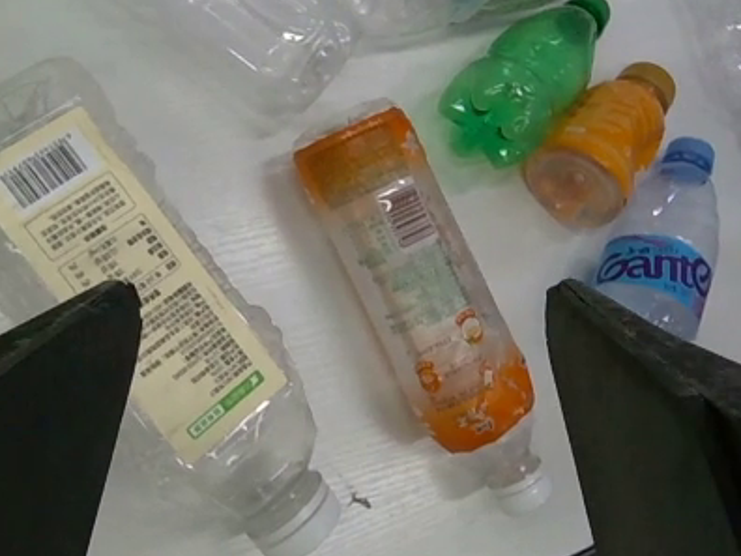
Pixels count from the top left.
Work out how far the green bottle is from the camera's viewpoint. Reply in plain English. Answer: That's 39.7 cm.
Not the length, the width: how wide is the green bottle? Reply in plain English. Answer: Something like 5.5 cm.
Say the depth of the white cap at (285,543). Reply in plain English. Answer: I'd say 31.9 cm.
